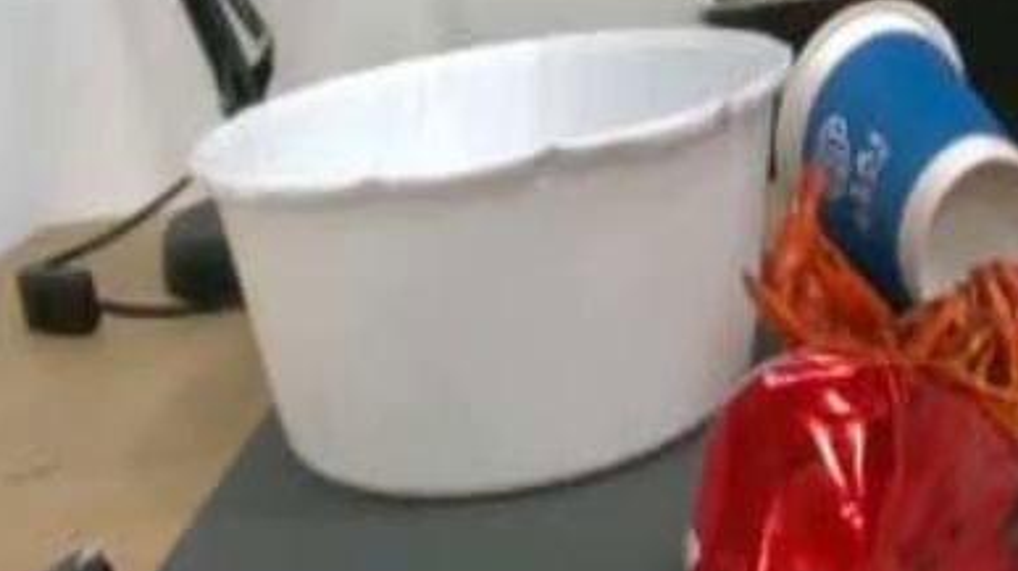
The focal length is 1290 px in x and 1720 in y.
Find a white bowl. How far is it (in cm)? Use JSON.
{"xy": [495, 243], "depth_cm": 39.6}
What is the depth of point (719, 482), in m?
0.332
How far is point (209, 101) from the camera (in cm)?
88.9
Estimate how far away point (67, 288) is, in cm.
68.1
